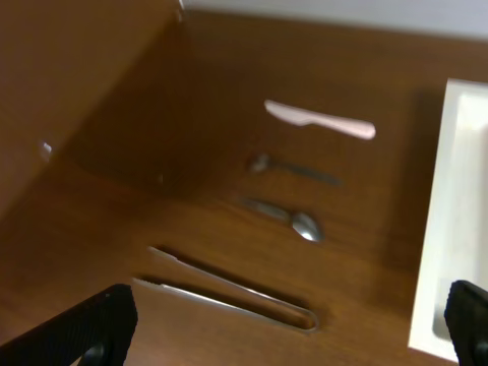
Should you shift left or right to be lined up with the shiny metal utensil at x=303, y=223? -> Right.
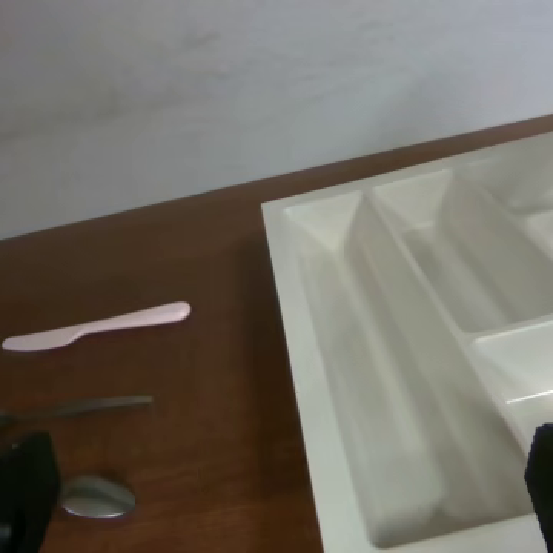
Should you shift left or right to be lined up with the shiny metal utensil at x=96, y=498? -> Left.
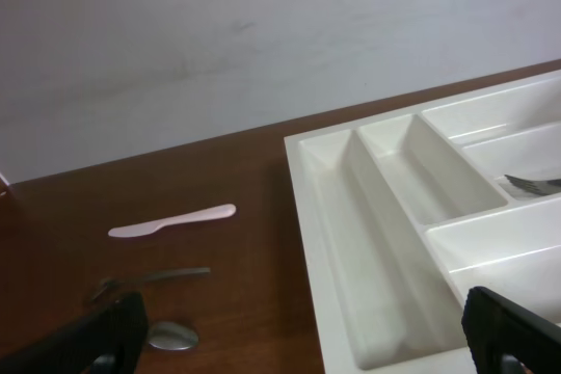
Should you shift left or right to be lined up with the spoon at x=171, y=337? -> Left.
